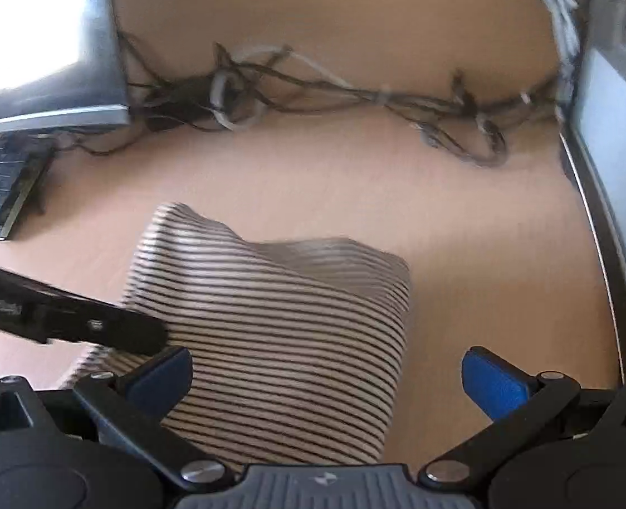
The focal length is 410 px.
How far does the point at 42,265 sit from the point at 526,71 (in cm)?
53.7

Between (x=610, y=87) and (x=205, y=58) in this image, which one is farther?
(x=205, y=58)

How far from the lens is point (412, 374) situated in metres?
0.233

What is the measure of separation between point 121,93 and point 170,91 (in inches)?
7.78

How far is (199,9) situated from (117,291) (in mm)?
358

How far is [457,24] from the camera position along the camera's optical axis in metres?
0.385

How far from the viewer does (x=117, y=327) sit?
0.173m

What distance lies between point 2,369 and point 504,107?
20.85 inches

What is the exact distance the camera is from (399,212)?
0.334 m

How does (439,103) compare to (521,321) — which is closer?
(521,321)

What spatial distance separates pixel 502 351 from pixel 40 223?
44.7cm

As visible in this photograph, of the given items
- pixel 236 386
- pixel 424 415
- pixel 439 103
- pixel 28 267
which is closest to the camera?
pixel 236 386

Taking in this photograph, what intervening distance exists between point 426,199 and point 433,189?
0.015 metres

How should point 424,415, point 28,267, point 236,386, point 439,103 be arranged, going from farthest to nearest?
point 439,103 > point 28,267 > point 424,415 > point 236,386

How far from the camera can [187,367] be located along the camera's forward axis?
124 mm

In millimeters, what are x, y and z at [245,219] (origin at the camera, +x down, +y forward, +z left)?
(-29, 349, 56)

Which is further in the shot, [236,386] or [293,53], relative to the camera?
[293,53]

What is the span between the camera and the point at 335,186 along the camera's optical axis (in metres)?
0.369

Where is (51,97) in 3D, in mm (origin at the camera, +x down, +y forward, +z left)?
(-153, 336, 259)

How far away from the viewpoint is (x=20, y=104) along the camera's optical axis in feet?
1.166

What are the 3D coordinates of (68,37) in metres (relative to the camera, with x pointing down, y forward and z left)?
(-0.191, 0.292, 0.220)

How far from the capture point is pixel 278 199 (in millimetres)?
364

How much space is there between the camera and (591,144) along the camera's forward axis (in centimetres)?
29.6
